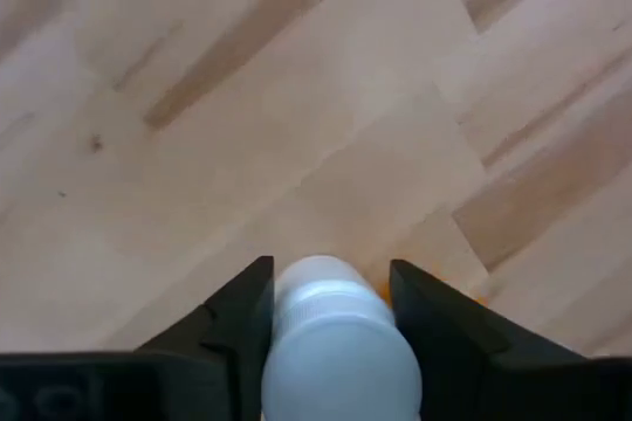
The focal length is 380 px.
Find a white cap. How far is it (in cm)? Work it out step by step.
Position in the image: (341, 367)
Edge pixels: (273, 338), (403, 338)
Span in the image = 403 − 273 = 130 px
Real span ≈ 2.7 cm
Distance from the camera = focal length × real span / span in the image = 380 × 2.7 / 130 = 7.9 cm
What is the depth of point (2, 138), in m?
0.117
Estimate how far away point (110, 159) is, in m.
0.125
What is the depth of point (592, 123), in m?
0.157
